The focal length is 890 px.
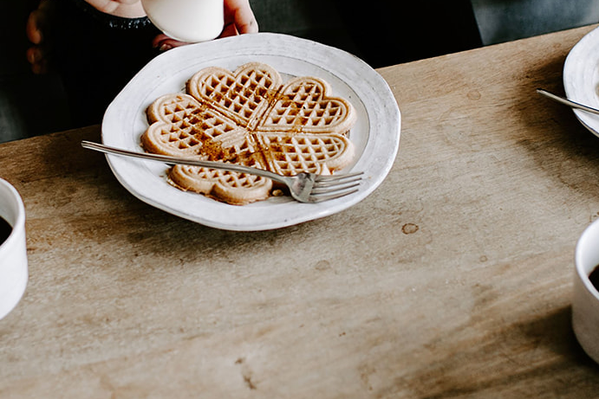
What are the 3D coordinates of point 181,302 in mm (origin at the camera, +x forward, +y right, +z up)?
(754, -98, -85)

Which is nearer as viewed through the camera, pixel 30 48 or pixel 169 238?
pixel 169 238

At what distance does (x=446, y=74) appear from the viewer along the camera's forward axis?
972 millimetres

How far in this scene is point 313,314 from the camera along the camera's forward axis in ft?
2.44

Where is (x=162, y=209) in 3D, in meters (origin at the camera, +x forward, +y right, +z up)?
(0.82, -0.13, -0.01)

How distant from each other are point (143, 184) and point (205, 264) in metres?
0.10

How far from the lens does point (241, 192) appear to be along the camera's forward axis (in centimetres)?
81

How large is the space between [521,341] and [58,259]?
398 mm

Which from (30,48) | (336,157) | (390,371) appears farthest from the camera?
(30,48)

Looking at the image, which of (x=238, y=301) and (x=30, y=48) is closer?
(x=238, y=301)

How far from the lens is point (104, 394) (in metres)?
0.69

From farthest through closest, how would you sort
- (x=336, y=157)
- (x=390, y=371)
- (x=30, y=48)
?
(x=30, y=48), (x=336, y=157), (x=390, y=371)

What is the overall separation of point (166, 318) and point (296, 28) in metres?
0.79

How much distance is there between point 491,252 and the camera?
0.79 metres

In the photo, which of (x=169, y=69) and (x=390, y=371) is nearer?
(x=390, y=371)

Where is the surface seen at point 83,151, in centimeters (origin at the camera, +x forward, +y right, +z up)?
(89, -22, 5)

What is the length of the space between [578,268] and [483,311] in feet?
0.33

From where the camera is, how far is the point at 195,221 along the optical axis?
31.4 inches

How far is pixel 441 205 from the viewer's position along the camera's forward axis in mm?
836

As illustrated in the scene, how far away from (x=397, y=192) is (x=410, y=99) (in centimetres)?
14

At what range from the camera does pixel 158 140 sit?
2.81 feet

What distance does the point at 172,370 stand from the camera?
705 millimetres

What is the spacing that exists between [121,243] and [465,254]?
31 centimetres
